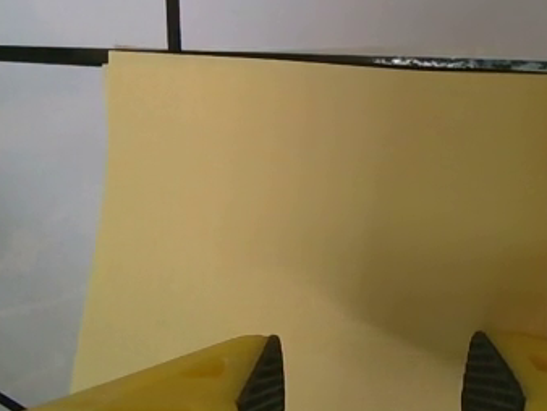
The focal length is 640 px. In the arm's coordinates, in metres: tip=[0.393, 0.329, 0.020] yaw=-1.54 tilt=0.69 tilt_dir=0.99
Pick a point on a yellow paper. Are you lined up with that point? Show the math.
Yellow paper: at (358, 212)
Spot straight below the gripper: (410, 345)
Offset right in the image ≈ -0.008 m
Offset up in the image ≈ 0.020 m
Image right, in the arm's axes = (cos(yaw), sin(yaw)) = (cos(-1.54), sin(-1.54)) = (0.031, -1.000)
Image up, in the arm's axes = (-sin(yaw), cos(yaw)) = (1.000, 0.031)
Move = offset right × image right + offset up × image up = -0.008 × (0.031, -1.000) + 0.020 × (1.000, 0.031) = (0.020, 0.009) m
Goal = tip + move = (0.393, 0.329) + (0.020, 0.009) = (0.413, 0.338) m
Distance to move = √(0.020² + 0.009²) = 0.022 m
Lined up (within 0.02 m)? 0.022 ≥ 0.02, so no
